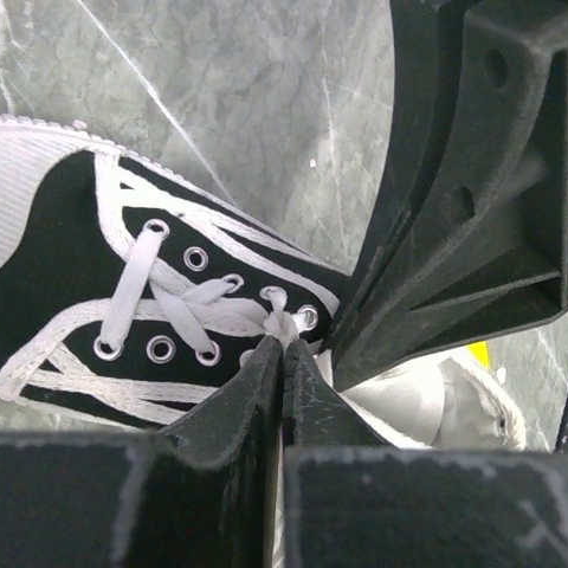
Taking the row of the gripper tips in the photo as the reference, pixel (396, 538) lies below it.
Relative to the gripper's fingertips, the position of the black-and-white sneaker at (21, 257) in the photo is higher.
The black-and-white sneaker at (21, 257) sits 8 centimeters from the gripper's fingertips.
